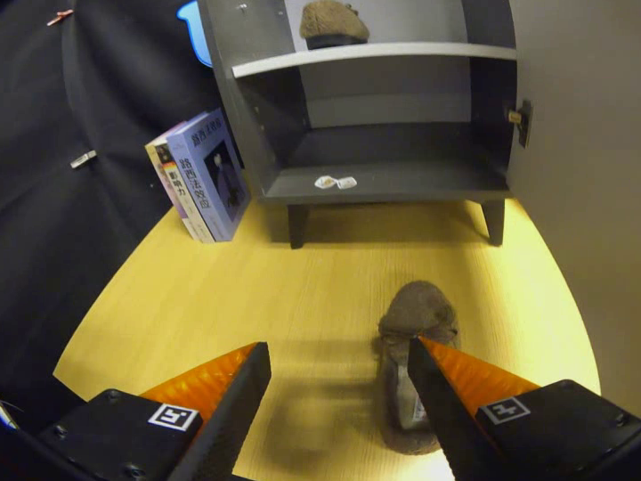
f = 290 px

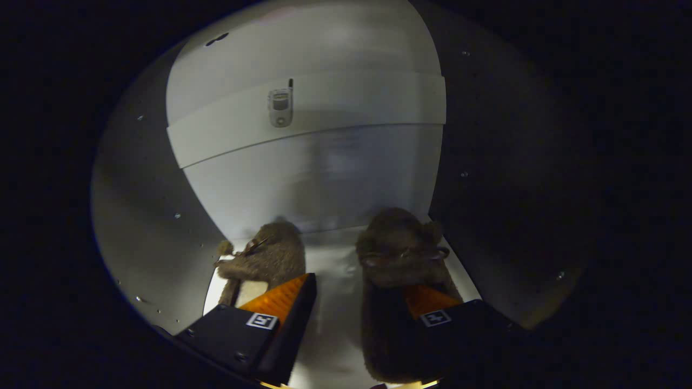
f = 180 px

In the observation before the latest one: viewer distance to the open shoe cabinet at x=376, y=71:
49.2 centimeters.
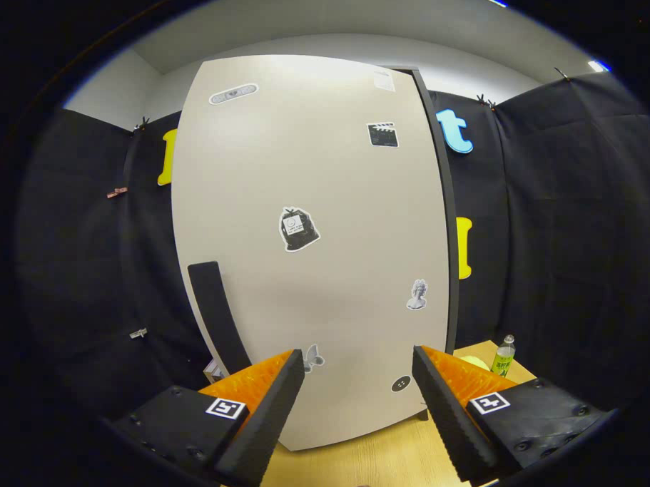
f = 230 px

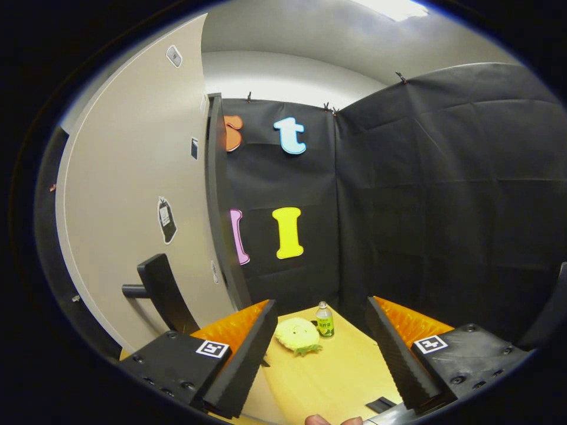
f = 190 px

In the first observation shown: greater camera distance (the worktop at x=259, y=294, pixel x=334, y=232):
Pixel x=334, y=232.
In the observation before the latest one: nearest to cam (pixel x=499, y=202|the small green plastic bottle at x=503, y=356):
The small green plastic bottle at x=503, y=356.
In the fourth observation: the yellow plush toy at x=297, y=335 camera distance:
62.2 centimeters.
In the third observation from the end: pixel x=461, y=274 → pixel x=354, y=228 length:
15.8 centimeters.
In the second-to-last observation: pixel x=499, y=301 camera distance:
96.1 centimeters.
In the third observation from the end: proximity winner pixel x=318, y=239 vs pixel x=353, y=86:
Pixel x=353, y=86.
